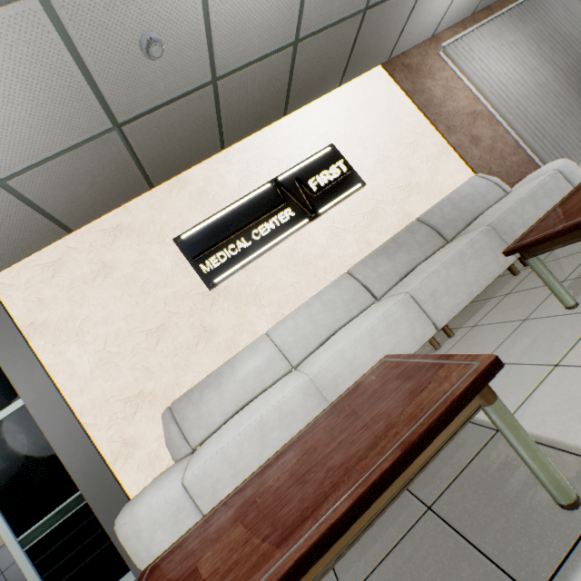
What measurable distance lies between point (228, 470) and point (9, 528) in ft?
7.72

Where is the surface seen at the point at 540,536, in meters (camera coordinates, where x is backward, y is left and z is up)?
(-0.93, -0.80, -0.79)

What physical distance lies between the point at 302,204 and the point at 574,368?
114 inches

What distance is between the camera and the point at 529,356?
174cm

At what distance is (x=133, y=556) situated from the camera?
2.21 m

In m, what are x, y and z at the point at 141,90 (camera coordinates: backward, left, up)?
(-2.40, 1.23, 1.65)

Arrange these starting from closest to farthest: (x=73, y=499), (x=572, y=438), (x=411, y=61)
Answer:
1. (x=572, y=438)
2. (x=73, y=499)
3. (x=411, y=61)

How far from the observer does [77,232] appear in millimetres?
3279

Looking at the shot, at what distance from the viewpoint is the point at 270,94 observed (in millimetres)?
3428

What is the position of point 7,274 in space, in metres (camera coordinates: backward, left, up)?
(-3.09, 3.00, 0.17)

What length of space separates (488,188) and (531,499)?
3960 mm

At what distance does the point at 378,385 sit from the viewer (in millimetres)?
1394

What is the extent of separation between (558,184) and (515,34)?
356cm

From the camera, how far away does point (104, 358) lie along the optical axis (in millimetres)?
3049

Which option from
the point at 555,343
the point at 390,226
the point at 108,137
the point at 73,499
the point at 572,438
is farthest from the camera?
the point at 390,226

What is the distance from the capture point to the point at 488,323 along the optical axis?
247 centimetres

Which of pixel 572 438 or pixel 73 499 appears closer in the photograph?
pixel 572 438

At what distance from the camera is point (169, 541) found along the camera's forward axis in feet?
6.81

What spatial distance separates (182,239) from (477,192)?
151 inches

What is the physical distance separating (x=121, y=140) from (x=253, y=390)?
2.67 m

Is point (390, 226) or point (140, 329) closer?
point (140, 329)

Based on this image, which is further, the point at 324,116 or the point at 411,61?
the point at 411,61

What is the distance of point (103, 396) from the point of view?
9.75 feet
